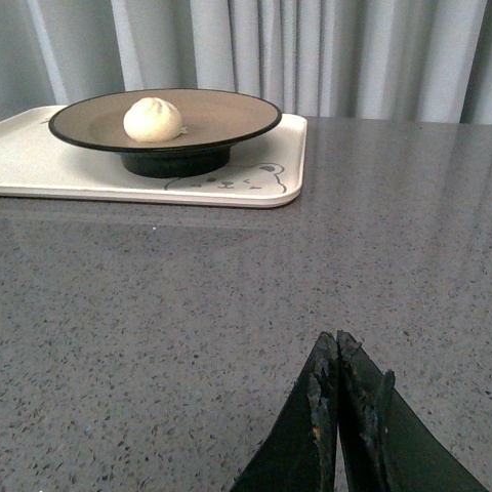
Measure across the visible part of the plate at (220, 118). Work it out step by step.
True size ≈ 18.3 cm
Opposite edges: (52, 133), (261, 133)
Apparent size = 261 − 52 = 209 px
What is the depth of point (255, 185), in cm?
38.8
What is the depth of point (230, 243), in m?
0.304
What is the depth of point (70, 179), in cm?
39.0
